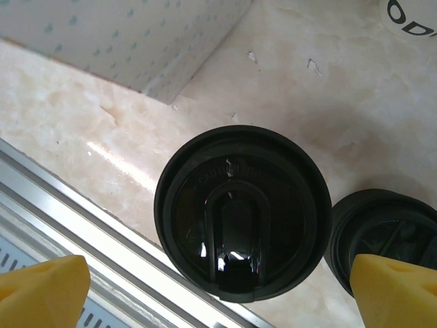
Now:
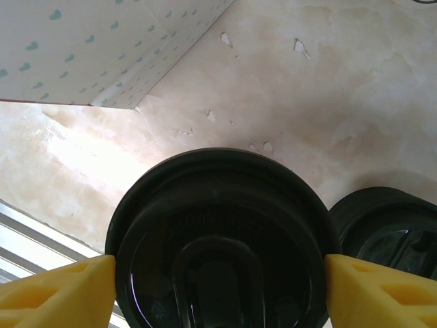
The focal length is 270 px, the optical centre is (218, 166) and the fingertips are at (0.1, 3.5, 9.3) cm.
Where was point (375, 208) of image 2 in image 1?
[371, 201]
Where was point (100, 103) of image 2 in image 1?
[147, 91]
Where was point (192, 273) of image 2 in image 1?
[219, 208]
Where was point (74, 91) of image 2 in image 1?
[132, 76]
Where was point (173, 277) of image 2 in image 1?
[204, 211]
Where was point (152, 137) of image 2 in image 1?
[185, 131]
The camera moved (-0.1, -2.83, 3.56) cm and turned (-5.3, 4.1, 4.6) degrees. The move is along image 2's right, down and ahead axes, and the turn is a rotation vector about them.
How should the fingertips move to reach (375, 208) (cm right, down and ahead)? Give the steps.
In image 1: (371, 201)
Lens distortion: small
With the camera's turn undone = (371, 201) rotated by (5.3, -4.1, -4.6) degrees = (347, 164)
Shift in y = 164 - 208 = -44 px
Pixels from centre = 164 - 166 = -2 px
Depth = (focal length × move down - pixels from centre × move ahead) / shift = (270 × (-2.83) - (-2) × 3.56) / (-44) = (-764.1 - (-7.12)) / (-44) = -756.98 / (-44) = 17.2 cm
Right of the camera = (x - centre x) × depth / focal length = (375 - 218) × 17.2 / 270 = 10.0 cm
Down from the camera = (y - centre y) × depth / focal length = (208 - 166) × 17.2 / 270 = 2.7 cm
Offset = (right, down, depth) - fingertips = (10.0, 2.7, 17.2) - (0.1, 3.5, 9.3) = (9.9, -0.8, 7.9) cm
If I closed now, would that point be between the fingertips? no
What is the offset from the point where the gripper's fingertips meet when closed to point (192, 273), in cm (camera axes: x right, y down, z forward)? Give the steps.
In image 1: (219, 208)
Lens distortion: small
With the camera's turn undone = (219, 208) rotated by (5.3, -4.1, -4.6) degrees = (202, 183)
Shift in y = 183 - 273 = -90 px
Pixels from centre = 183 - 166 = 17 px
Depth = (focal length × move down - pixels from centre × move ahead) / shift = (270 × (-2.83) - 17 × 3.56) / (-90) = (-764.1 - 60.52) / (-90) = -824.62 / (-90) = 9.2 cm
Right of the camera = (x - centre x) × depth / focal length = (192 - 218) × 9.2 / 270 = -0.9 cm
Down from the camera = (y - centre y) × depth / focal length = (273 - 166) × 9.2 / 270 = 3.6 cm
Offset = (right, down, depth) - fingertips = (-0.9, 3.6, 9.2) - (0.1, 3.5, 9.3) = (-1.0, 0.1, -0.1) cm
If I closed now, would that point be between the fingertips? yes
